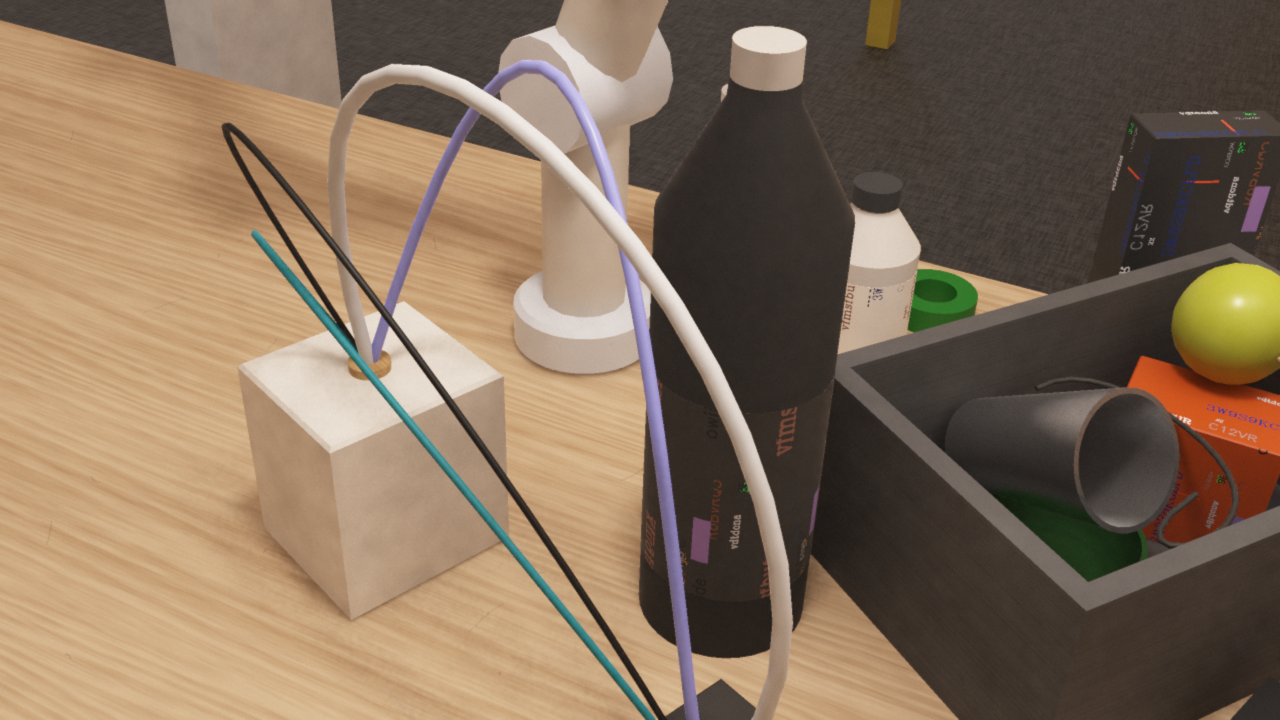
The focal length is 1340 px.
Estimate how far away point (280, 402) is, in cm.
66.2
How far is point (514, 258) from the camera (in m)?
1.009
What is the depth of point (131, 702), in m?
0.648
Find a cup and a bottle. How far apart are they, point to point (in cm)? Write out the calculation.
Cup: at (1046, 448), depth ≈ 66.1 cm
Bottle: at (768, 336), depth ≈ 57.3 cm
Gap across the image ≈ 15.5 cm
Depth gap = 66.1 − 57.3 = 8.8 cm
Distance = √(gap across the image² + depth gap²) = √(15.5² + 8.8²) = 17.8 cm
